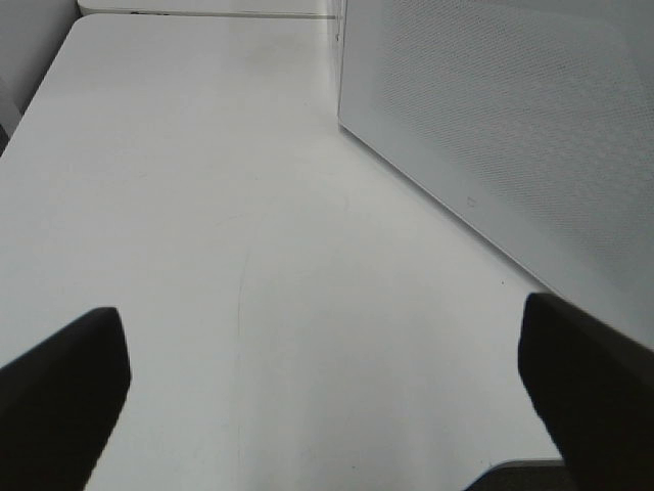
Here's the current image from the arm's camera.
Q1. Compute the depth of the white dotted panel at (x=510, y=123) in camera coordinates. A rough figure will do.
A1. Maybe 33 centimeters.

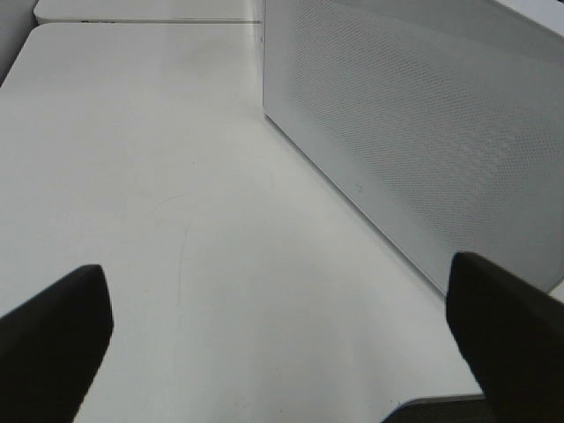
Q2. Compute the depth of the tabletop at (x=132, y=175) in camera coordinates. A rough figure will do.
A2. Maybe 48 centimeters.

